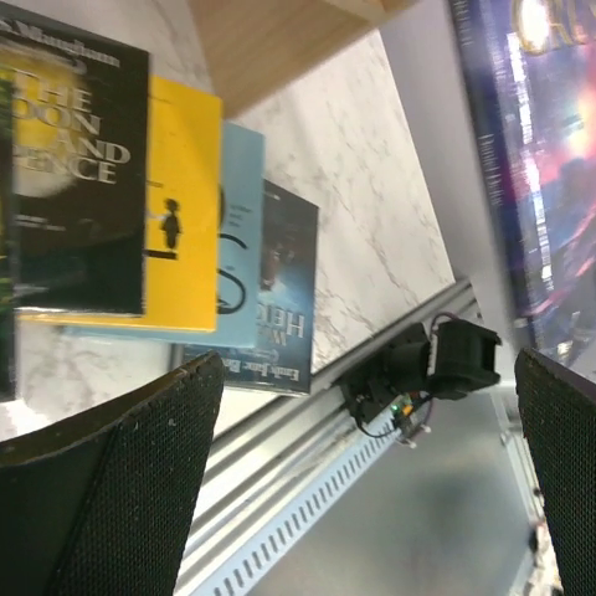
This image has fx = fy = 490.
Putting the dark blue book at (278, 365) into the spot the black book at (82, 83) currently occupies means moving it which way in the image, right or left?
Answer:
Left
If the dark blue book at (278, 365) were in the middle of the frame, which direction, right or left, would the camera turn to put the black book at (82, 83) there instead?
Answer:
Left
